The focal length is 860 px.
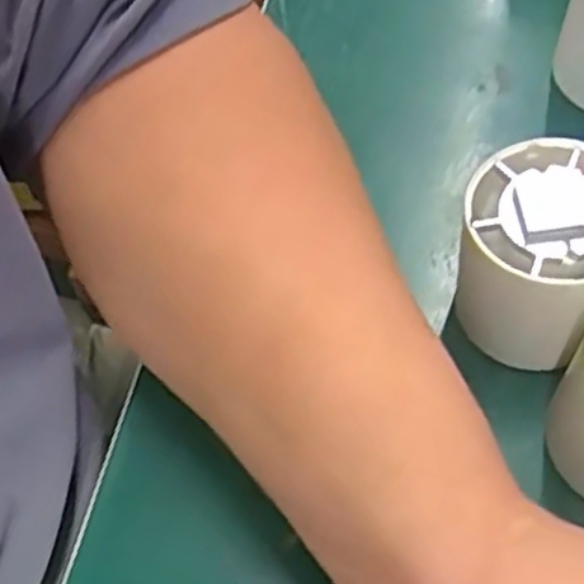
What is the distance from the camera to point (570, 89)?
1.118 feet

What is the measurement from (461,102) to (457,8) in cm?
5.5

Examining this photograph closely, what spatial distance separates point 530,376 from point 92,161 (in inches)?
6.09

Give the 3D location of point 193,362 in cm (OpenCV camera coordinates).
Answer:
(-2.8, 2.0, 24.4)

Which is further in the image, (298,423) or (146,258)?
(146,258)

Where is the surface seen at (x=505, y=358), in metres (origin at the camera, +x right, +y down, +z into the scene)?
(0.071, 0.022, 0.284)

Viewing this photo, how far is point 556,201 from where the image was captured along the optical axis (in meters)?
0.26

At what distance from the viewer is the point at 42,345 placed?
272 mm

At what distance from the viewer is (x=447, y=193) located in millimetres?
327

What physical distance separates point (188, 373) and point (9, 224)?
0.220ft

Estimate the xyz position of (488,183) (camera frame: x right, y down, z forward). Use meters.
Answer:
(0.062, -0.034, 0.274)

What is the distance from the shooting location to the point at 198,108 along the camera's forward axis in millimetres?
255

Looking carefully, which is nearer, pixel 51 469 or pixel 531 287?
pixel 531 287

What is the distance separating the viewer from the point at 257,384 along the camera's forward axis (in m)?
0.22

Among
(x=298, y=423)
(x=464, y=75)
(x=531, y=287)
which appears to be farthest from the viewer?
(x=464, y=75)

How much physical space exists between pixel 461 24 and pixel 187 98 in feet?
0.55

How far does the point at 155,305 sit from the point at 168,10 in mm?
86

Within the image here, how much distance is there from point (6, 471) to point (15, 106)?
0.11 m

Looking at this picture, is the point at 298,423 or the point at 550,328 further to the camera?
the point at 550,328

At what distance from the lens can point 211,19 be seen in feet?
0.88

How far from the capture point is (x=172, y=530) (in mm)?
263

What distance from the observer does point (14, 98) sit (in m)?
0.25

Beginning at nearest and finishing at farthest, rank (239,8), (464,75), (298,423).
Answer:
(298,423), (239,8), (464,75)
